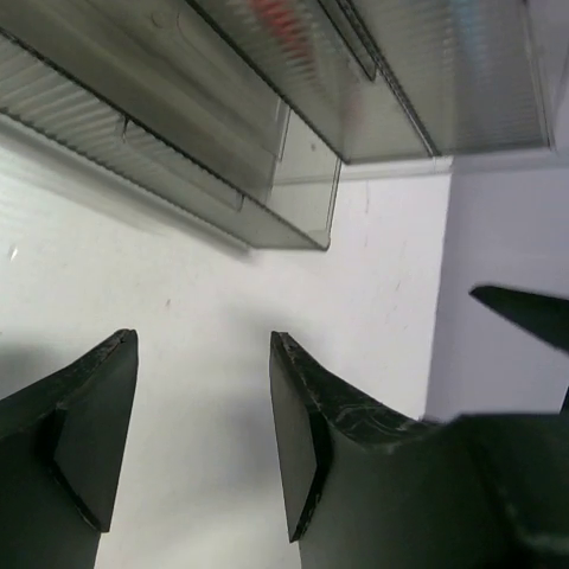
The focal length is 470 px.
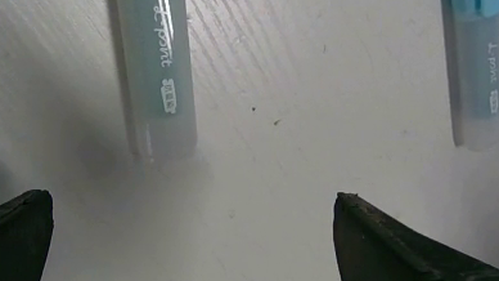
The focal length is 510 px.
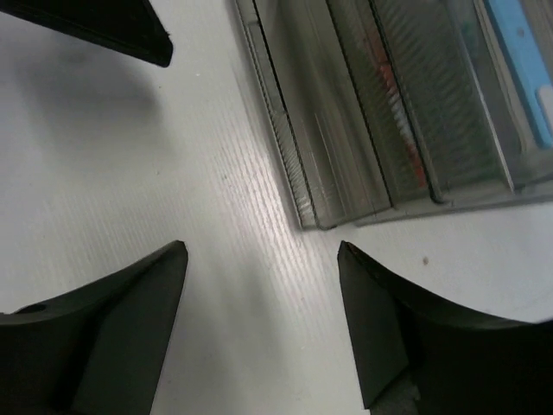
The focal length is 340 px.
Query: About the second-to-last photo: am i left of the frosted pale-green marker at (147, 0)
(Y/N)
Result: N
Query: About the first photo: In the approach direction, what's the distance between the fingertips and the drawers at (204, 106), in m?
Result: The remaining forward travel before the fingers are even with the drawers at (204, 106) is 0.138 m.
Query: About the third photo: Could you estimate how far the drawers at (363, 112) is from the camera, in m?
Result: The drawers at (363, 112) is at a depth of 0.230 m.
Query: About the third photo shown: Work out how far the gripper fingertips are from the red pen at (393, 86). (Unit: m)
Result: Distance from the claw tips to the red pen at (393, 86) is estimated at 0.120 m.
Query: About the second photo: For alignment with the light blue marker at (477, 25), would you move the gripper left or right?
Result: Horizontally, the light blue marker at (477, 25) is offset from the gripper to the right.
